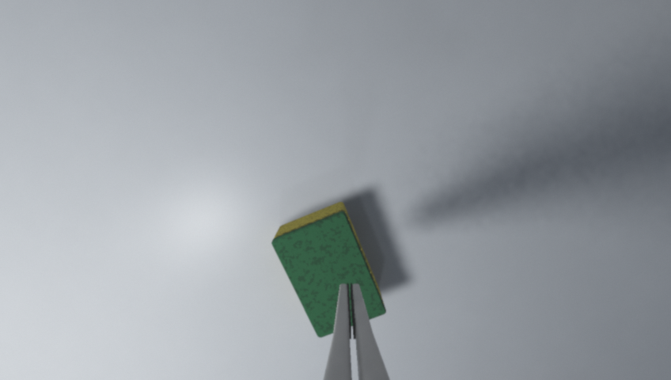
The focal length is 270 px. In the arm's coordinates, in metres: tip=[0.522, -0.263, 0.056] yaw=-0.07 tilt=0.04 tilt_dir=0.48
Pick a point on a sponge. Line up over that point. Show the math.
Sponge: at (326, 264)
Where the gripper would land: (346, 262)
Offset right in the picture ≈ -0.015 m
Offset up in the picture ≈ -0.001 m
Picture right, in the arm's axes = (cos(yaw), sin(yaw)) = (cos(-0.07), sin(-0.07)) = (0.998, -0.070)
Picture up, in the arm's axes = (-sin(yaw), cos(yaw)) = (0.070, 0.998)
Move = offset right × picture right + offset up × picture up = -0.015 × (0.998, -0.070) + (-0.001) × (0.070, 0.998) = (-0.015, 0.000) m
Goal = tip + move = (0.522, -0.263) + (-0.015, 0.000) = (0.507, -0.263) m
Distance to move = √((-0.015)² + 0.000²) = 0.015 m
Lined up already (within 0.02 m)? 0.015 < 0.02, so yes
